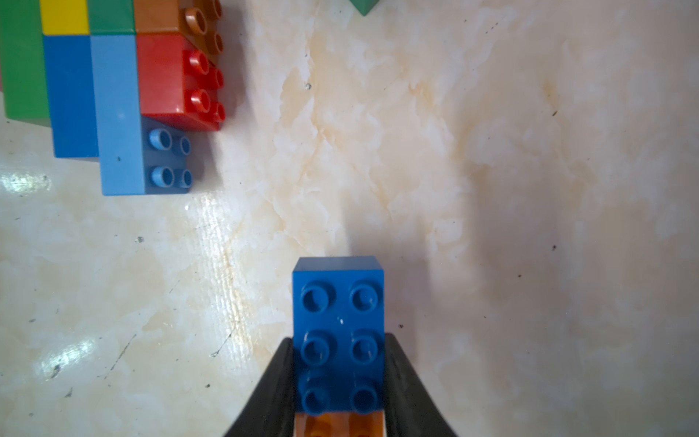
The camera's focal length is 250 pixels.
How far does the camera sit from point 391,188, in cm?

14.5 cm

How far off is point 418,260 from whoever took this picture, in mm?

150 mm

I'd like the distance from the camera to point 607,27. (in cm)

14.8 cm

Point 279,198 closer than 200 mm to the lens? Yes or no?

yes

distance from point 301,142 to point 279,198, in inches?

1.3 in

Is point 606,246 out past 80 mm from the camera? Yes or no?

yes

